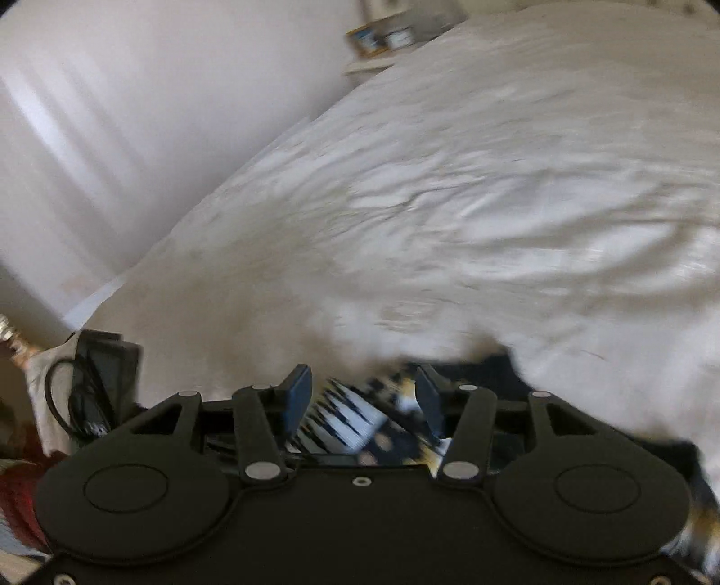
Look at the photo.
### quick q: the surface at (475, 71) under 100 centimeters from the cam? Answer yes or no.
Yes

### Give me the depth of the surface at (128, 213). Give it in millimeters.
1032 millimeters

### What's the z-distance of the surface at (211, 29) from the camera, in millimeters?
897 millimeters

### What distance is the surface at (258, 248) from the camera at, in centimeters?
47.1 centimeters

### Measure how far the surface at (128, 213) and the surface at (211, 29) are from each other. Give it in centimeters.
80.3 centimeters

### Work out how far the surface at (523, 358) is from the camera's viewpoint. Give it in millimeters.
238 millimeters

